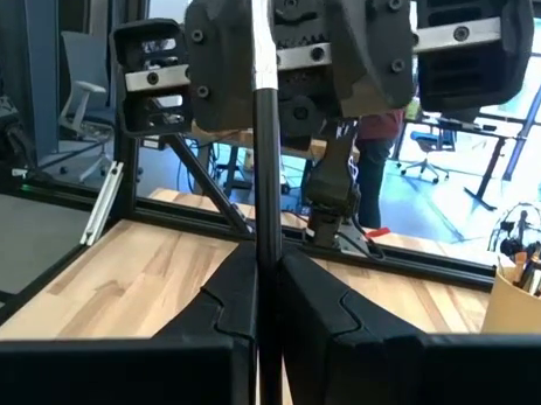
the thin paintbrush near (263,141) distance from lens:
91 mm
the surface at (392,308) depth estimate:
572 mm
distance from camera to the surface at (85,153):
3344 mm
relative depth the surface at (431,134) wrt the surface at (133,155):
3899 mm
